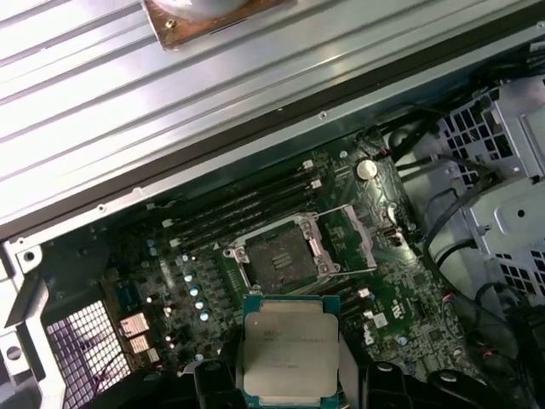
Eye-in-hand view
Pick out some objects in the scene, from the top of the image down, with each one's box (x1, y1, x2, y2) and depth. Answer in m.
1. copper heatsink: [144, 0, 290, 50]; 0.356 m
2. metal computer case: [0, 6, 541, 406]; 0.193 m
3. green motherboard: [106, 133, 473, 380]; 0.343 m

